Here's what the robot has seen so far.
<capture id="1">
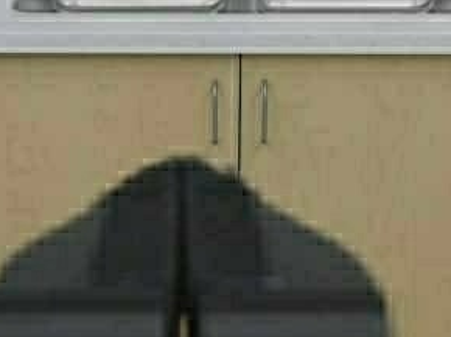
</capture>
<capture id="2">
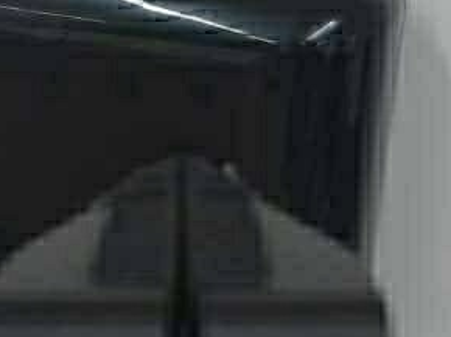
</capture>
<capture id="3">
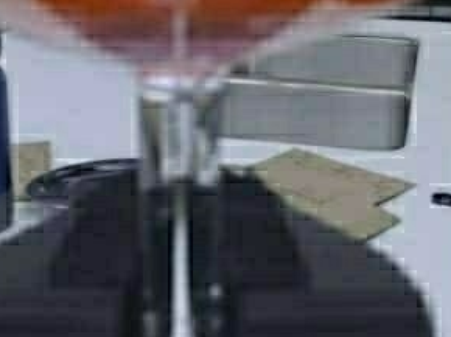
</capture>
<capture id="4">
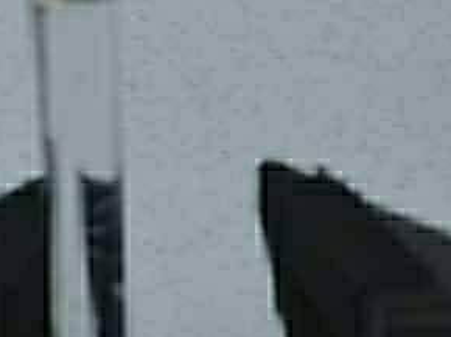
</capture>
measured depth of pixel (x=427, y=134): 0.3 meters.
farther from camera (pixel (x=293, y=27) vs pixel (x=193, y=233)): Pixel (x=293, y=27).
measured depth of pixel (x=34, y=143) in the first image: 1.6 meters.
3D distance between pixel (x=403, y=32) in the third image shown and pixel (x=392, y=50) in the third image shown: 0.1 meters.
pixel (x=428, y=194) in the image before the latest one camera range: 1.3 meters.
